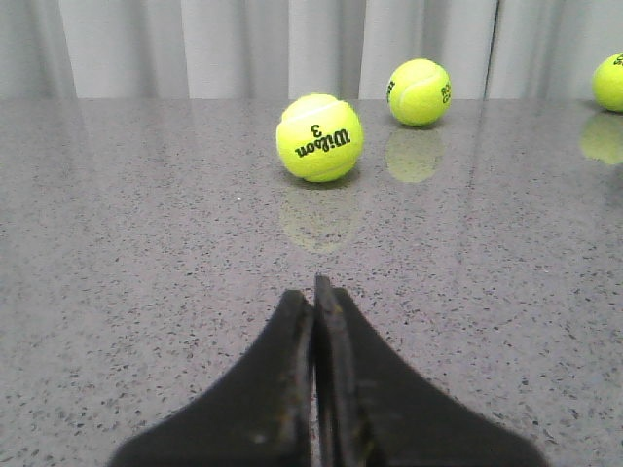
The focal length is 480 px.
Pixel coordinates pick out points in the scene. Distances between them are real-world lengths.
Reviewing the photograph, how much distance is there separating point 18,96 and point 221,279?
1.965 feet

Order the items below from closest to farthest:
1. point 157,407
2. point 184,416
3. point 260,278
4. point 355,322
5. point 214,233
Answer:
point 184,416, point 355,322, point 157,407, point 260,278, point 214,233

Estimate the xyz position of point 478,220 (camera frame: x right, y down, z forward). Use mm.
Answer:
(113, 6, 325)

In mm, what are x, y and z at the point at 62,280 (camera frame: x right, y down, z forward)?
(-142, 39, 275)

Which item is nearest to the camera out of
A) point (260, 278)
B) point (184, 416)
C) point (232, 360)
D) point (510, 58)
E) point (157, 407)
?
point (184, 416)

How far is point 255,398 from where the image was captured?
0.069 metres

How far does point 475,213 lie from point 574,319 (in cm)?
11.6

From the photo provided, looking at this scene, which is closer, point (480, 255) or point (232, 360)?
point (232, 360)

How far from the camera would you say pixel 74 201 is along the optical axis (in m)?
0.376

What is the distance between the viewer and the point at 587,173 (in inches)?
15.43

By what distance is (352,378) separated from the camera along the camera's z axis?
0.075m

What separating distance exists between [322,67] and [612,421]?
0.543 meters

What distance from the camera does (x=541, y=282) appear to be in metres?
0.257

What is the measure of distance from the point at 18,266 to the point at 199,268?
0.364 feet

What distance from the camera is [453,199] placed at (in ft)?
1.164

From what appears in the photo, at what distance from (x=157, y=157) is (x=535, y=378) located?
37.8 cm

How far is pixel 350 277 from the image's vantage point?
0.268 metres

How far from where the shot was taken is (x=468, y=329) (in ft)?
0.741

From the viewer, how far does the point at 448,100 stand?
0.505 metres

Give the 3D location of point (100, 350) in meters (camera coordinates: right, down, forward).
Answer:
(-0.097, 0.064, 0.221)

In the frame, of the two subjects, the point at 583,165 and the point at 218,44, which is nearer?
the point at 583,165

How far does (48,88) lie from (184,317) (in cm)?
59.4

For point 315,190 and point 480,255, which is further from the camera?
point 315,190
